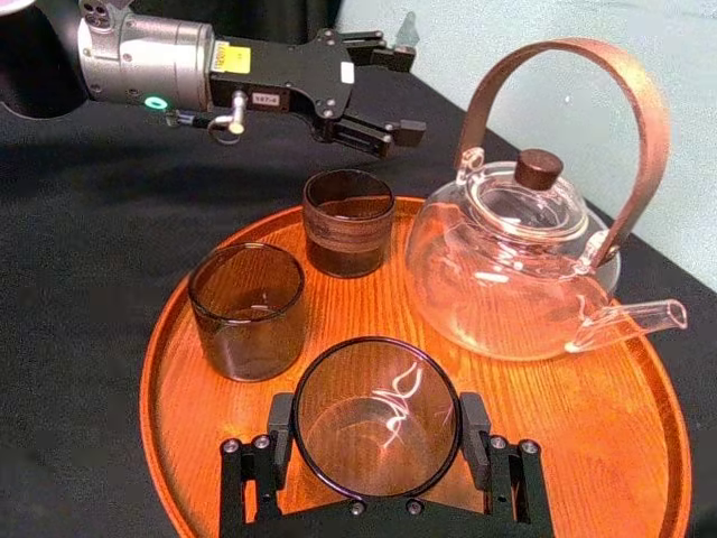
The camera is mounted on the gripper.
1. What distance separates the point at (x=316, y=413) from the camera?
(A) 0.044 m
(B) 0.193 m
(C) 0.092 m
B
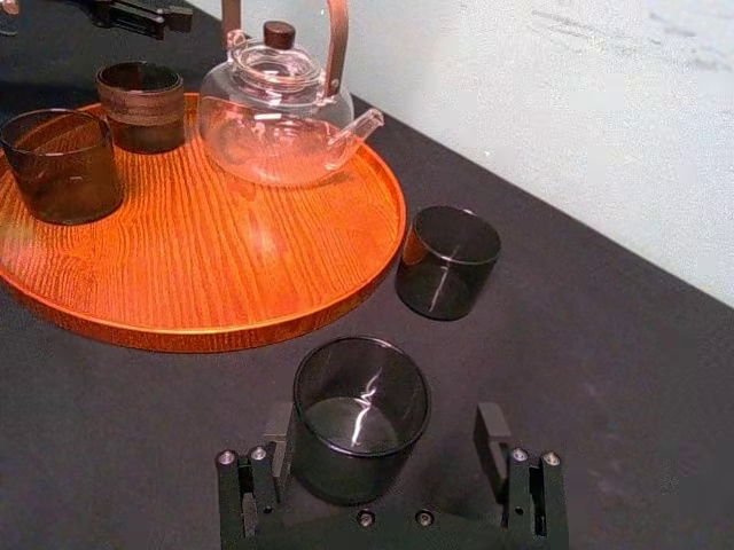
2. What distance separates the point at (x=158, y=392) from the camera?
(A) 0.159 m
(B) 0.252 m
B
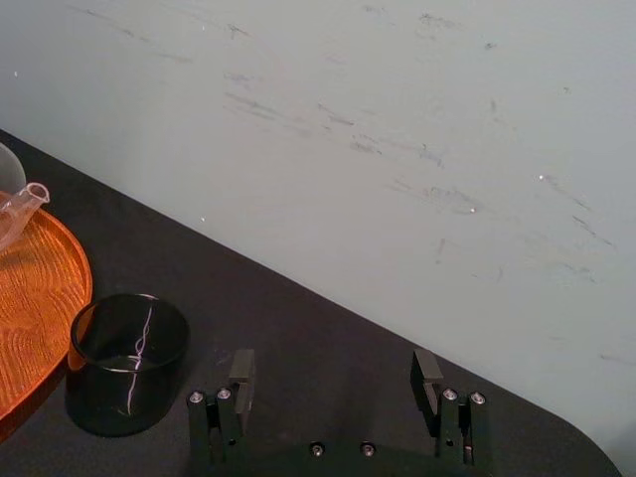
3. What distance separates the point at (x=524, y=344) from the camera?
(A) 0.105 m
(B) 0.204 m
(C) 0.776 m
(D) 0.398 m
D
